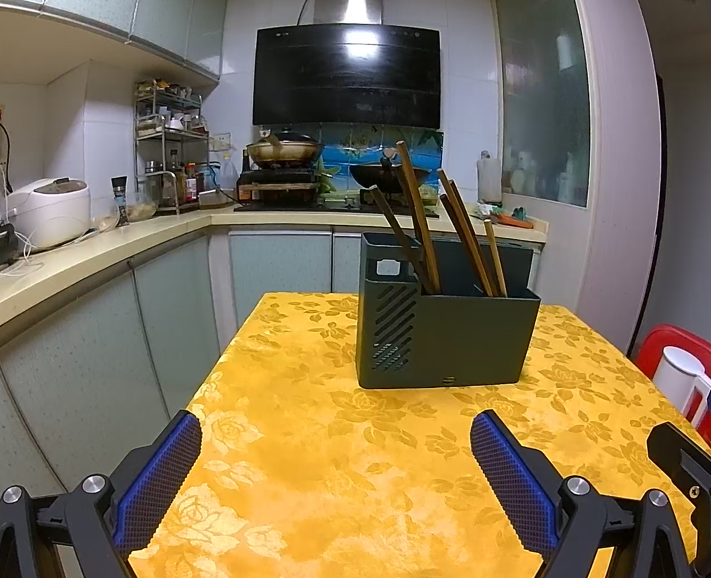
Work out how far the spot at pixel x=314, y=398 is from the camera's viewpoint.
Approx. 34.8 cm

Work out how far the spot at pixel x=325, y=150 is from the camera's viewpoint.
Approx. 152.5 cm

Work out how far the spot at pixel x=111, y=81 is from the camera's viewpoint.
Approx. 83.1 cm

